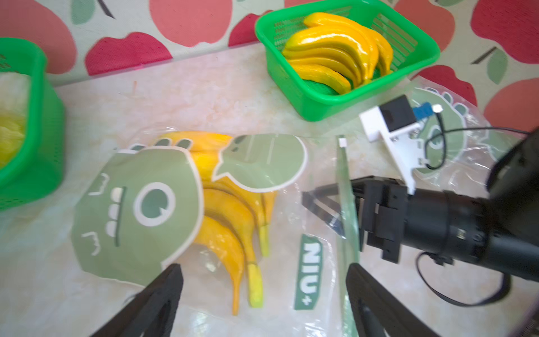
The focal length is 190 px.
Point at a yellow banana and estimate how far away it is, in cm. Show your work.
Location: (335, 36)
Edges: (300, 30), (370, 60)
Apparent size = sqrt((370 - 300)^2 + (60 - 30)^2) = 76 px
Actual size: about 15.3 cm
Depth = focal length * actual size / apparent size = 190 * 15.3 / 76 = 38.2 cm
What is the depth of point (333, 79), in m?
0.406
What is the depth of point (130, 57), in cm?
41.4
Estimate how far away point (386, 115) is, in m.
0.179
